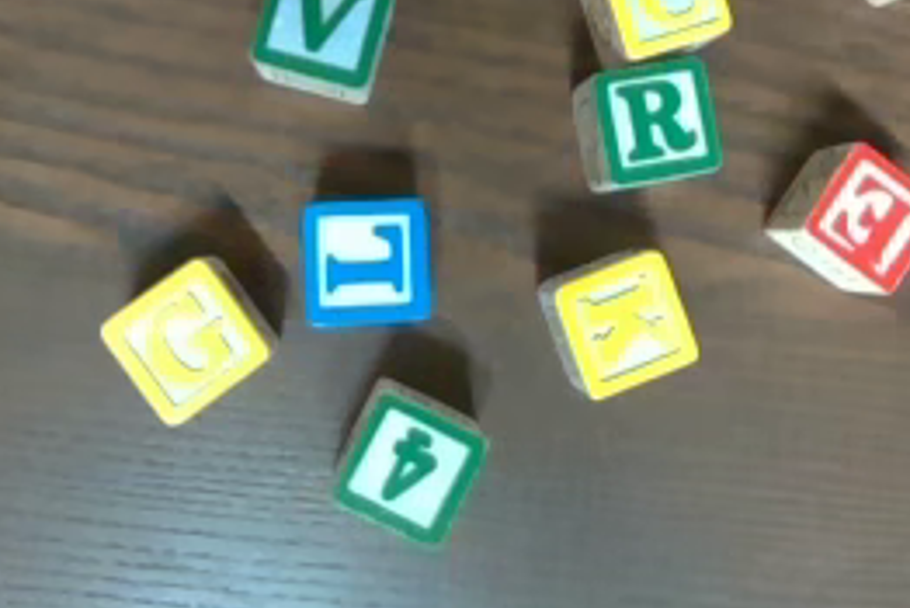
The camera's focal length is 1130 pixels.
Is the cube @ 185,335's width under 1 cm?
no
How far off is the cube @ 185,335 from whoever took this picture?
271 mm
